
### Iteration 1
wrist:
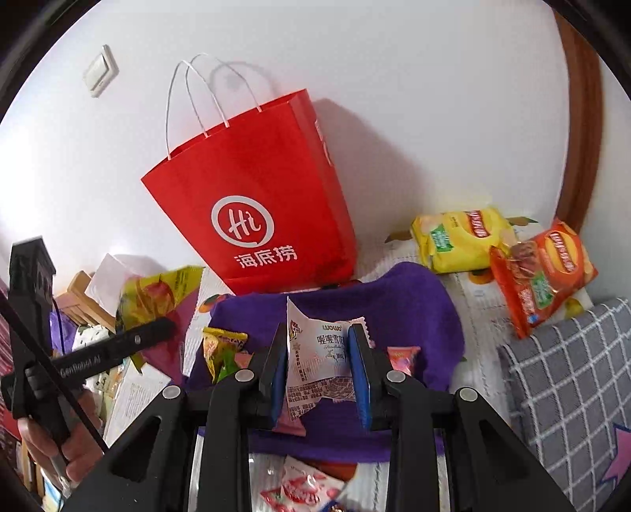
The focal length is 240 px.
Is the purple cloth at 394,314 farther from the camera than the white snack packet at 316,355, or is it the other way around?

The purple cloth.

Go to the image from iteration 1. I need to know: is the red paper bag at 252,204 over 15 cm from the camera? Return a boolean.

True


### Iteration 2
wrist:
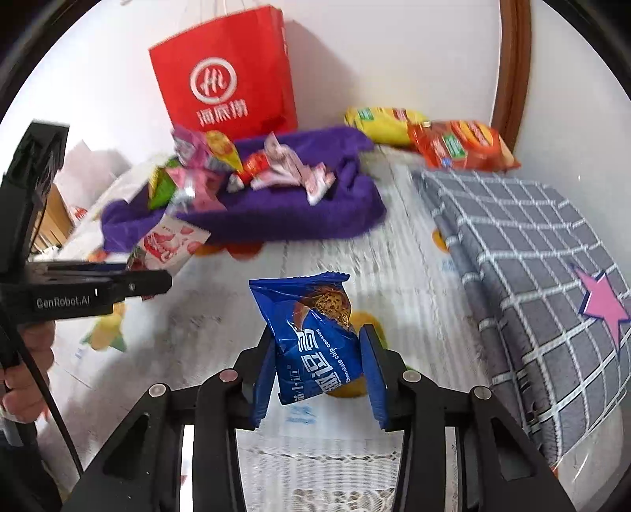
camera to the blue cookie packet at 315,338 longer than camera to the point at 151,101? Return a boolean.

False

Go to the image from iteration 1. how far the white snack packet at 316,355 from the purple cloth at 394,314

20.5 cm.

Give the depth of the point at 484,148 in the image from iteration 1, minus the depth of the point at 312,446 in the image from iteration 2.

17.1 cm.

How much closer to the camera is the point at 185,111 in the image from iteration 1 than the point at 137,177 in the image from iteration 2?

14.8 cm.

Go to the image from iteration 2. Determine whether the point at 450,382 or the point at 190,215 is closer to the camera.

The point at 450,382.

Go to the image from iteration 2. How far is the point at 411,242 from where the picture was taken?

21.7 cm.

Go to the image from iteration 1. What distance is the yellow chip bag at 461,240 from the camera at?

30.2 cm.

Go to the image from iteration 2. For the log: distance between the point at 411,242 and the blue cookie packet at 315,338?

15.4 cm.

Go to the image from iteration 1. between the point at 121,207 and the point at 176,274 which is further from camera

The point at 121,207.

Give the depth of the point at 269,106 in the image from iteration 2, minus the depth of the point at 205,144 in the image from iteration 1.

12.0 cm.

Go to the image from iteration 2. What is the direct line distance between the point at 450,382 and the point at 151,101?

72.1 cm.

